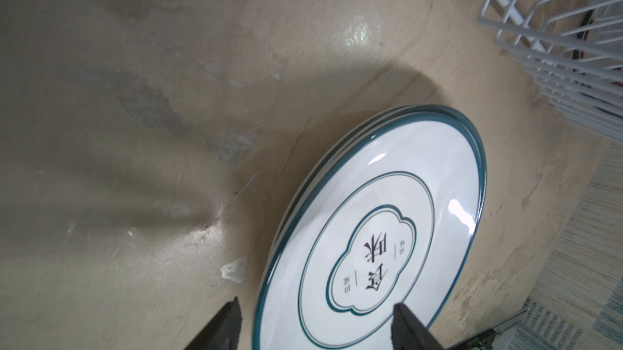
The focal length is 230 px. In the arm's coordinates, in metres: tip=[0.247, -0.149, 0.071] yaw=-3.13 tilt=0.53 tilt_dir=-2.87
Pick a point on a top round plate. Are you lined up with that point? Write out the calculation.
Top round plate: at (377, 230)
Where the gripper would land: (286, 275)
Gap right in the image ~ 0.076 m
Gap up in the image ~ -0.004 m
Image right, in the arm's axes = (cos(yaw), sin(yaw)) = (cos(-3.13), sin(-3.13)) = (-1.000, -0.012)
Image up, in the arm's axes = (-sin(yaw), cos(yaw)) = (0.012, -1.000)
Move = gap right * image right + gap up * image up = 0.076 * (-1.000, -0.012) + (-0.004) * (0.012, -1.000) = (-0.076, 0.003) m
Goal = tip + move = (0.247, -0.149) + (-0.076, 0.003) = (0.171, -0.146) m
Length of the move = sqrt((-0.076)**2 + 0.003**2) = 0.076 m
Lined up (within 0.02 m)? 0.076 >= 0.02, so no
